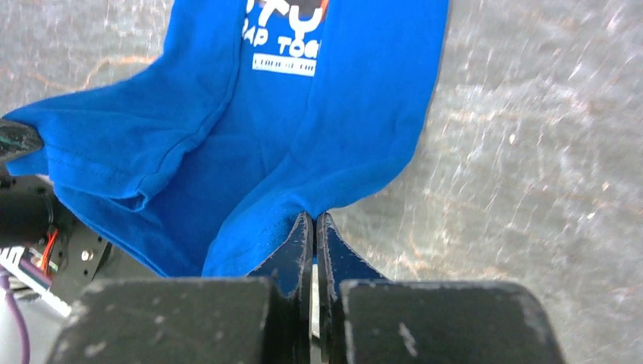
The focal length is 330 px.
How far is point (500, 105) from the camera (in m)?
0.262
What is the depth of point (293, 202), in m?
0.154
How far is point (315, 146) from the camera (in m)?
0.287
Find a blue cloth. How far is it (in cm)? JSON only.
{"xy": [261, 129], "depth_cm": 30.6}
